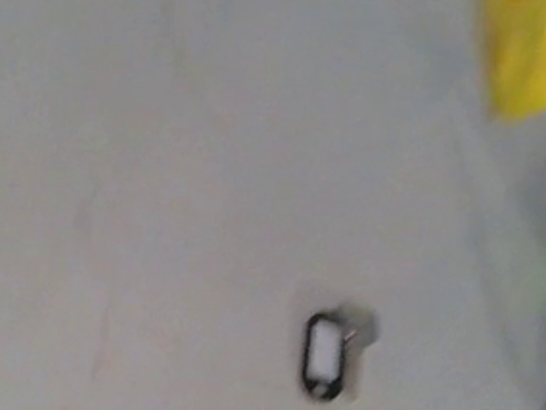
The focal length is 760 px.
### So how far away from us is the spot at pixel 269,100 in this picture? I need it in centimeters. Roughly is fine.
46 cm

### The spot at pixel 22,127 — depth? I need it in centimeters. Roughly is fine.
39 cm

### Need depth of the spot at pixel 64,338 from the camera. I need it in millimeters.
335 mm

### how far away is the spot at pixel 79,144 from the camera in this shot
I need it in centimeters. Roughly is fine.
39 cm

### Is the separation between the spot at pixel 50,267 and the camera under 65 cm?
yep

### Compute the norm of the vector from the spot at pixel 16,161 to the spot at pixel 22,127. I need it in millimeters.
22 mm

